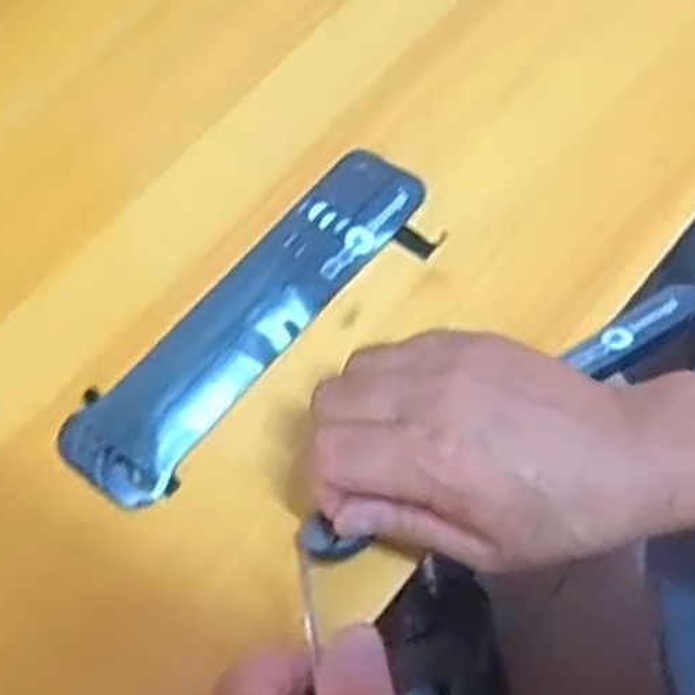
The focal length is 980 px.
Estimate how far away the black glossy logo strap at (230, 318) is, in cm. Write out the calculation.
Edges: (382, 156), (90, 487)
Real span ≈ 20.1 cm
Span in pixels = √((382 − 90)² + (487 − 156)²) = 441 px
Distance = focal length × real span / span in pixels = 980 × 20.1 / 441 = 44.7 cm
